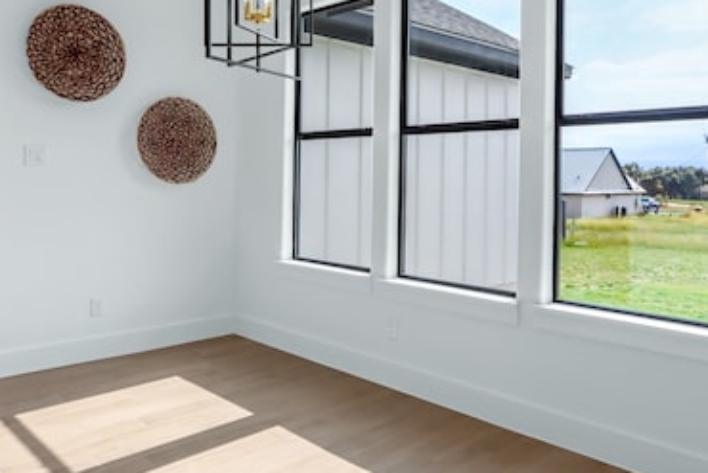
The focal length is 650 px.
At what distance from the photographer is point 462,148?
3.54m

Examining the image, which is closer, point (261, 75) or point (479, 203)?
point (479, 203)

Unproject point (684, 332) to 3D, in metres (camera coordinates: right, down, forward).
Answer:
(1.29, 0.37, 2.52)

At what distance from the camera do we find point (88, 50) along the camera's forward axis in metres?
3.97

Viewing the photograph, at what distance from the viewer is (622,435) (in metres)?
2.74

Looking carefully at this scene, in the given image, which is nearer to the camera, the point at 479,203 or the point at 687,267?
the point at 687,267

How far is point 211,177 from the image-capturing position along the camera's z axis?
4746 millimetres

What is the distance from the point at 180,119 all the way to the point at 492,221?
91.3 inches

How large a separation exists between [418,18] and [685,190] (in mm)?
1827

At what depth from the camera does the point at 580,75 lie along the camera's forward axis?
2940mm

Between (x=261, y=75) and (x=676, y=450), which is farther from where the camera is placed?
(x=261, y=75)

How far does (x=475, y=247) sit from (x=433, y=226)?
0.32 meters

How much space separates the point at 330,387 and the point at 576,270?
5.10ft

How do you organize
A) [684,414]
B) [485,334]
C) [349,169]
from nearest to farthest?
[684,414] → [485,334] → [349,169]

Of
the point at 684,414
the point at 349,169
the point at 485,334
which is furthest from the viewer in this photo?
the point at 349,169

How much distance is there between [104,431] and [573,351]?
218cm

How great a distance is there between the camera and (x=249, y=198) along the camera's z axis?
4798 millimetres

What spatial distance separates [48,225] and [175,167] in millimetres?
872

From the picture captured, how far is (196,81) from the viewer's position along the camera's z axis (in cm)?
458

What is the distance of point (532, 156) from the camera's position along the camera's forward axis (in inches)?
119

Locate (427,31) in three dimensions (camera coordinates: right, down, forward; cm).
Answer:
(43, -120, 368)

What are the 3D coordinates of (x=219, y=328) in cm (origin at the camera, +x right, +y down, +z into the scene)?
(-98, 66, 487)

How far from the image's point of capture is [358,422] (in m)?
3.26
